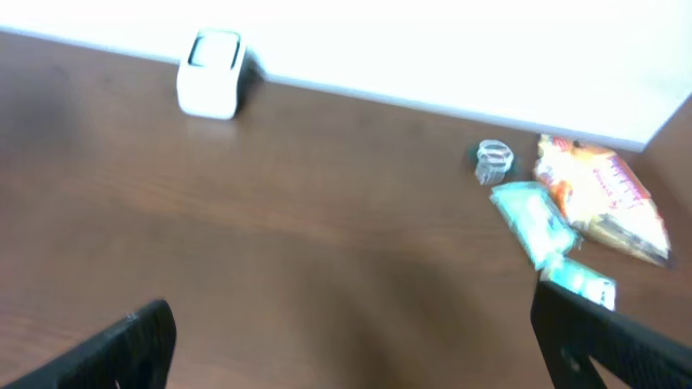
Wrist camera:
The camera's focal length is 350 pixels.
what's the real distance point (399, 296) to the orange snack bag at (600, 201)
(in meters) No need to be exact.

0.35

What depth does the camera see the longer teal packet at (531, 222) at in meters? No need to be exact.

0.46

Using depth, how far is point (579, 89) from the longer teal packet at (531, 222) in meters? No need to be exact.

0.32

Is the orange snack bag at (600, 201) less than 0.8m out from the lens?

yep

